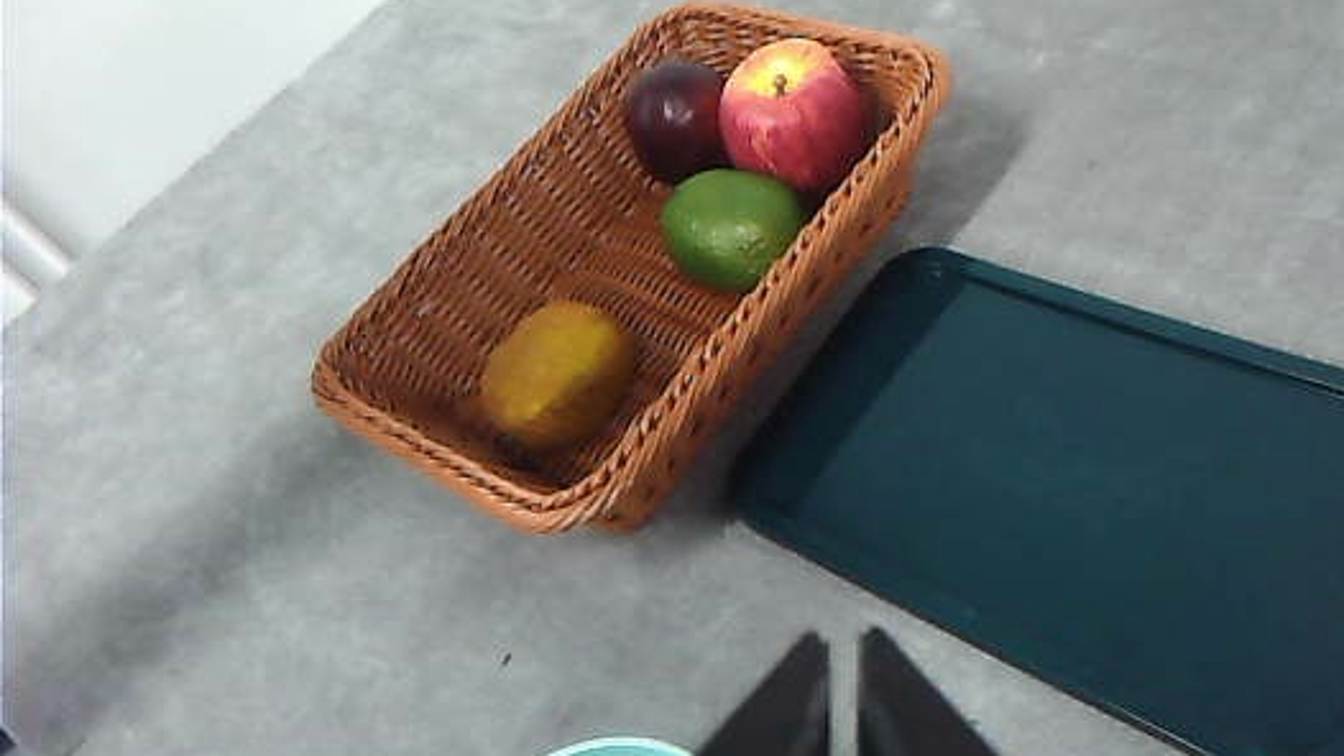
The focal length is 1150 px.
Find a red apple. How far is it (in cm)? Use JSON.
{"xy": [793, 111], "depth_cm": 52.2}
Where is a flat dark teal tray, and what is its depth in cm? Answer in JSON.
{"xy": [1125, 512], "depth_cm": 43.7}
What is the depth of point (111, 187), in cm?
138.4
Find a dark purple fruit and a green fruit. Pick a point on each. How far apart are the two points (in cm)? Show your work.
Dark purple fruit: at (675, 111), depth ≈ 56.0 cm
Green fruit: at (732, 223), depth ≈ 51.2 cm
Offset in the image plane ≈ 6.9 cm
Depth offset = 56.0 − 51.2 = 4.8 cm
Distance = √(offset in the image plane² + depth offset²) = √(6.9² + 4.8²) = 8.4 cm
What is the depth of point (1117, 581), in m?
0.42
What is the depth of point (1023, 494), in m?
0.45
